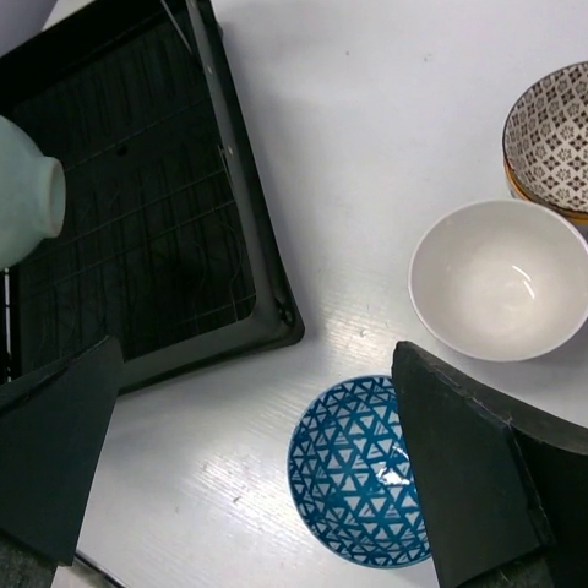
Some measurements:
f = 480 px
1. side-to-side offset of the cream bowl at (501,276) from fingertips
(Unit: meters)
0.182 m right
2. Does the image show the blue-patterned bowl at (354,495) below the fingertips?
yes
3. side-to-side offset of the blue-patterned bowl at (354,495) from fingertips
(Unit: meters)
0.066 m right
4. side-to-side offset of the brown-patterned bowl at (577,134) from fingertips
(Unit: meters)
0.240 m right
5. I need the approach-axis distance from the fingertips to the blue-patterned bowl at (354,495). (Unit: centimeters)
about 2.8 cm
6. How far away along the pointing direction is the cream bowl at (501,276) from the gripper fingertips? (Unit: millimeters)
about 166 mm
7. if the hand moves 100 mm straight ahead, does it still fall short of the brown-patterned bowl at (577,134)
yes
